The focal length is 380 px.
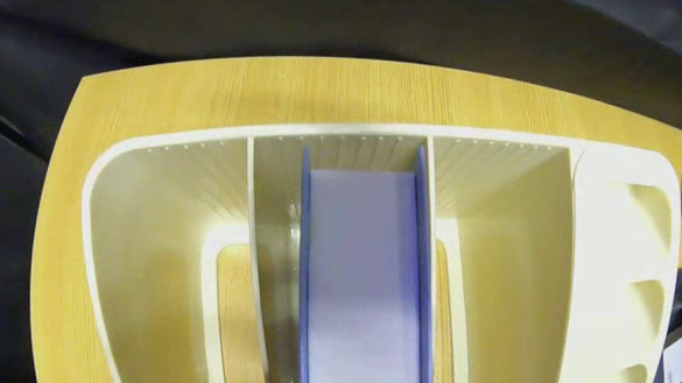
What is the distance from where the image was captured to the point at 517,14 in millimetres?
283

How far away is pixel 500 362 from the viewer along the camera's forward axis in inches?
9.02

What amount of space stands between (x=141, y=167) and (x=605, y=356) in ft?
0.941

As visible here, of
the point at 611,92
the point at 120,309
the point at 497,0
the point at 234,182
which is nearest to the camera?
the point at 120,309

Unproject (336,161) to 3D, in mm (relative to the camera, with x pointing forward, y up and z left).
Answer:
(176, 17, 2)

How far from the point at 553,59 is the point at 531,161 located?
26.1cm

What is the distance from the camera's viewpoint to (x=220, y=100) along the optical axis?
1.139 feet

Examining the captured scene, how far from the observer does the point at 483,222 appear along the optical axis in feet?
0.877

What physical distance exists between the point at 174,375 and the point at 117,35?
367mm

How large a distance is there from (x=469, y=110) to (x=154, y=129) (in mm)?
321

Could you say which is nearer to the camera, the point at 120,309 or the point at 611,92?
the point at 120,309

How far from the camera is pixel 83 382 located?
245 mm

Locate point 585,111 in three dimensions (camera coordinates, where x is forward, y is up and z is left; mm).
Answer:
(405, 139, -316)

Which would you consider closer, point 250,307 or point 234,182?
point 234,182

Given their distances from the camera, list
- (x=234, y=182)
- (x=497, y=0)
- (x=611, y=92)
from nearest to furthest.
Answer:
(x=234, y=182) → (x=497, y=0) → (x=611, y=92)

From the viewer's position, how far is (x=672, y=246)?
16.3 cm

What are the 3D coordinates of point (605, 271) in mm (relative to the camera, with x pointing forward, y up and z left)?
(162, -44, -147)

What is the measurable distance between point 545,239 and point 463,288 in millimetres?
132

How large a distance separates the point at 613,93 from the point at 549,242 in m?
0.369

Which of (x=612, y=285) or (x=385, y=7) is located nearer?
(x=612, y=285)

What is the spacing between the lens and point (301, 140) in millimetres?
155

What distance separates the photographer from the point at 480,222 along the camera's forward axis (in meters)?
0.270

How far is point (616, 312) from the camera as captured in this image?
0.164m
